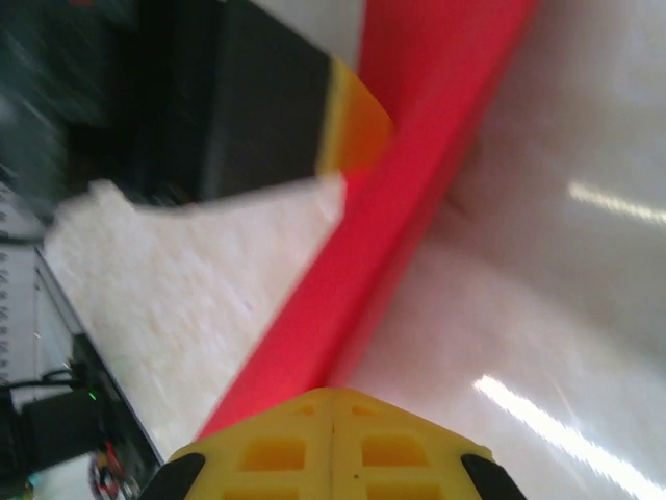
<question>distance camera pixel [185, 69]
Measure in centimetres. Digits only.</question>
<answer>9.6</answer>
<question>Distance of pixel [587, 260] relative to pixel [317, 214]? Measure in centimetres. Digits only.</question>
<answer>10.4</answer>
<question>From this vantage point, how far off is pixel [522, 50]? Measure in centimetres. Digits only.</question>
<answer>11.7</answer>
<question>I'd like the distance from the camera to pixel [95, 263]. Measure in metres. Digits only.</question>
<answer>0.385</answer>
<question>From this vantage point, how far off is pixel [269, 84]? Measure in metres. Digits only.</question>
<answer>0.104</answer>
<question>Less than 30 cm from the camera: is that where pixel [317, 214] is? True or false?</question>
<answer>True.</answer>
